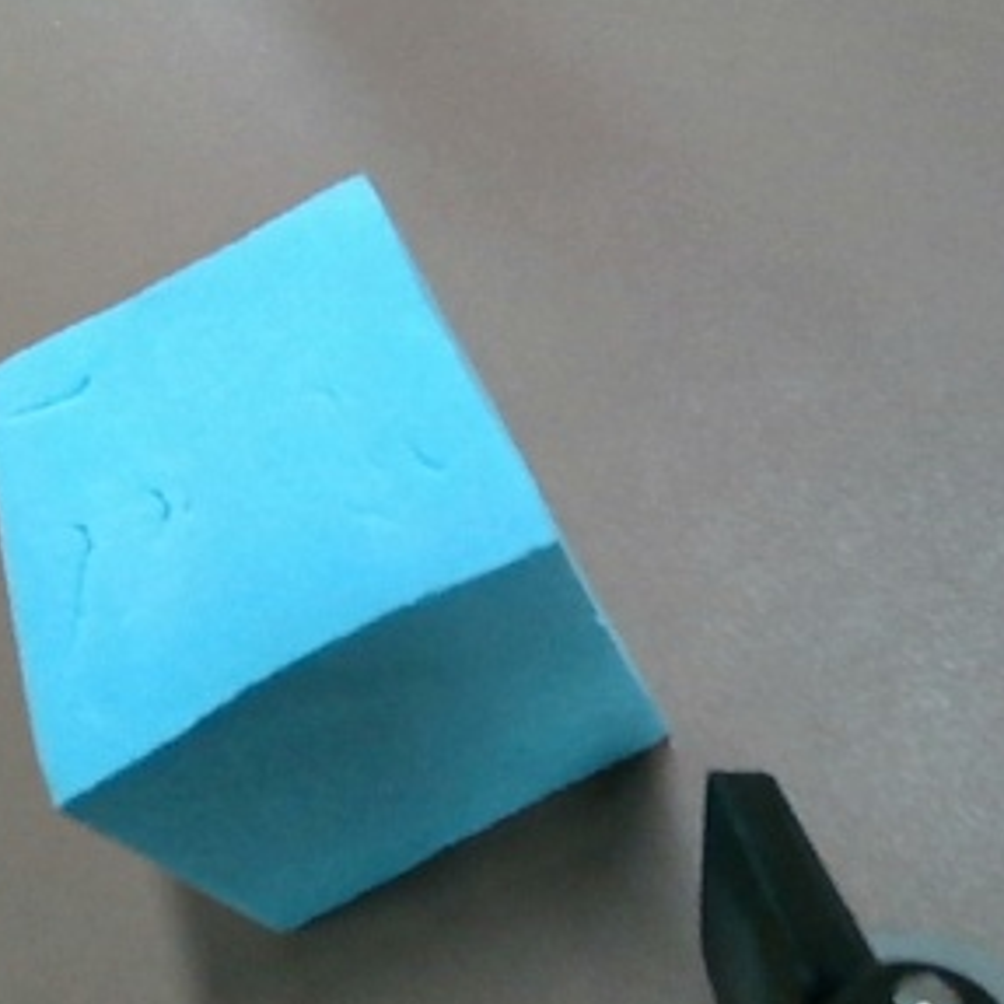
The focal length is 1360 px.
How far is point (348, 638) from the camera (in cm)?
13.2
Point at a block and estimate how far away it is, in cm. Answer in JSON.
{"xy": [316, 648], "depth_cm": 13.2}
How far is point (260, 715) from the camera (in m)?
0.14
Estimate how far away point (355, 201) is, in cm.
16.6
